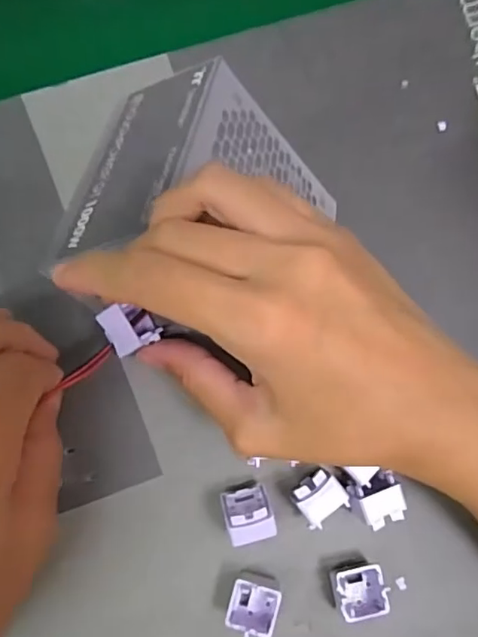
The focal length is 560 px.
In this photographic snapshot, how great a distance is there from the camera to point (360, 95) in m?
0.259

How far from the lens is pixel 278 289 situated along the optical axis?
6.66 inches

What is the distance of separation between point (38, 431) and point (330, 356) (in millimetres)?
102

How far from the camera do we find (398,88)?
0.260 meters

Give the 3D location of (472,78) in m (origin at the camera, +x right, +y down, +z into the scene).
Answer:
(0.108, -0.111, 0.264)

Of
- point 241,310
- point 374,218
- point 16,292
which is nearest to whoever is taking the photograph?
point 241,310

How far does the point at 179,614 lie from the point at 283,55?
0.816 ft

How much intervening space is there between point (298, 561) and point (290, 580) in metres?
0.010

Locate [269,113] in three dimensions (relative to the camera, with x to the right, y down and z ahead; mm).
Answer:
(13, -90, 253)

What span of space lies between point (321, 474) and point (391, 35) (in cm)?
19.7

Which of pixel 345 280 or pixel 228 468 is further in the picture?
pixel 228 468

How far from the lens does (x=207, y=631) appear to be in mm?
234

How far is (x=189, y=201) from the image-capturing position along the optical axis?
7.78 inches

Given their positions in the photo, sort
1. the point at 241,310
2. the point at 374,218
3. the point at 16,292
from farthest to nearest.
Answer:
the point at 374,218 → the point at 16,292 → the point at 241,310

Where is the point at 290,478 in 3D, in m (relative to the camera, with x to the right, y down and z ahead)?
(0.023, 0.070, 0.239)

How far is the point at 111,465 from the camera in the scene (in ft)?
0.779

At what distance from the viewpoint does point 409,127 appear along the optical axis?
0.854 feet

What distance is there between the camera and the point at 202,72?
9.74 inches

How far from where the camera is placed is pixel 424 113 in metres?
0.261

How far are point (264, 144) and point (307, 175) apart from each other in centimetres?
2.3

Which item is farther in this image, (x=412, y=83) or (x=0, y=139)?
(x=412, y=83)

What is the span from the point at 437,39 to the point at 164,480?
23.4 centimetres

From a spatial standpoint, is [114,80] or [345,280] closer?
[345,280]
